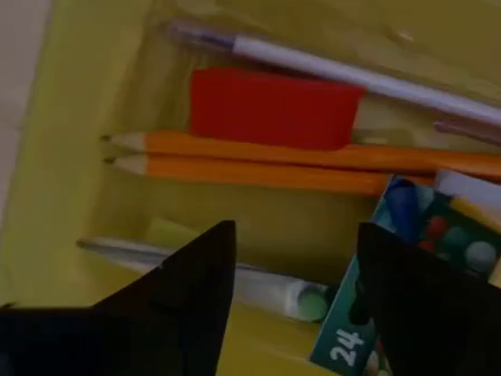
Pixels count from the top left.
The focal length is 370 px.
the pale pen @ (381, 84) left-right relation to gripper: right
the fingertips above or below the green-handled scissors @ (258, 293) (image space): above
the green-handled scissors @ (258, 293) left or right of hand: left
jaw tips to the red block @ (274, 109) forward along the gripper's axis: 1.0 cm
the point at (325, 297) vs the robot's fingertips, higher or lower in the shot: lower
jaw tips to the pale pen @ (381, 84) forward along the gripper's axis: 1.4 cm
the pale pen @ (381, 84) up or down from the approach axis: up
